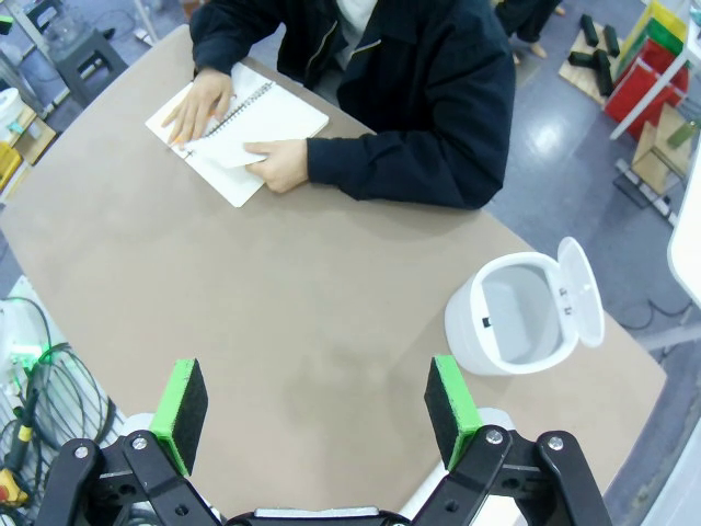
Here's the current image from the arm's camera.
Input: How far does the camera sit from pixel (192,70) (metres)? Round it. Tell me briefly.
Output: 0.67m, roughly.
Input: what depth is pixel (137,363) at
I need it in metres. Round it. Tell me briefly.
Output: Approximately 0.53m.
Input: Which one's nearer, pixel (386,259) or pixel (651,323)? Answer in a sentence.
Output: Pixel (386,259) is in front.
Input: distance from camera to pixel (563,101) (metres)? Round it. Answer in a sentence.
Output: It's 1.69m away.
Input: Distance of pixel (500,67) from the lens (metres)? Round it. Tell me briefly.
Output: Depth: 0.46m.
